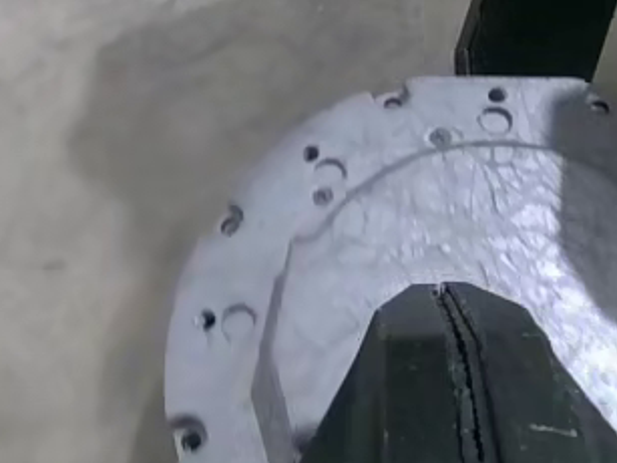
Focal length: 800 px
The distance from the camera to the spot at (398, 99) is 5in.
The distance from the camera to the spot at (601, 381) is 4in.
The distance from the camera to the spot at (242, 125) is 6in.
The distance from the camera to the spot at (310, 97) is 6in.
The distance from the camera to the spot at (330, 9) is 7in.
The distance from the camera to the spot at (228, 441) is 4in.
